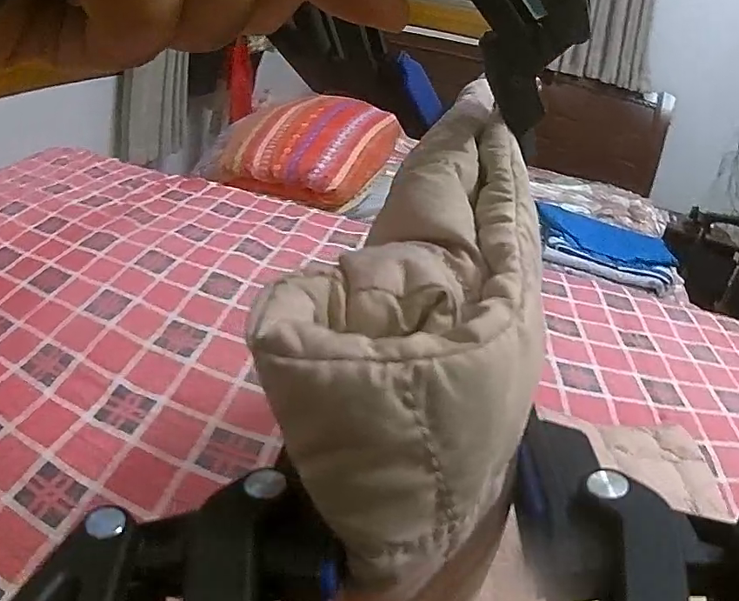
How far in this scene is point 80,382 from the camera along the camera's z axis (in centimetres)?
42.0

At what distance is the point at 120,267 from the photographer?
1.914 ft

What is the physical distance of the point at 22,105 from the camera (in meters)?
1.47

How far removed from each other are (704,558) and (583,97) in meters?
2.78

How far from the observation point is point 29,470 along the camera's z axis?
1.073ft

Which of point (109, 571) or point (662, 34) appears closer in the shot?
point (109, 571)

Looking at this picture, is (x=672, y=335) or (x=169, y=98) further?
(x=169, y=98)

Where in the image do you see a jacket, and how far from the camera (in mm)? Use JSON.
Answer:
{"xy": [406, 380], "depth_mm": 69}

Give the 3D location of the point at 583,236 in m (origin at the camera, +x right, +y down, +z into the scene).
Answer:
(0.671, -0.199, 1.576)

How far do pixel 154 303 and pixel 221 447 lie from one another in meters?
0.21

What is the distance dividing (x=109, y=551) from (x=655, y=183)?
3.00 meters

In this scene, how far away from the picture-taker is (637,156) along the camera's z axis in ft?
7.97

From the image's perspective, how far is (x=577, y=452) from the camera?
87 mm

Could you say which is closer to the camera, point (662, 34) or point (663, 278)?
point (663, 278)

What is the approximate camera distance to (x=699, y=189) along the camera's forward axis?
8.115 ft

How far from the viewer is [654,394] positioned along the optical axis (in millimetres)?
519

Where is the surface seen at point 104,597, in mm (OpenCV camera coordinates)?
(-35, 39, 56)
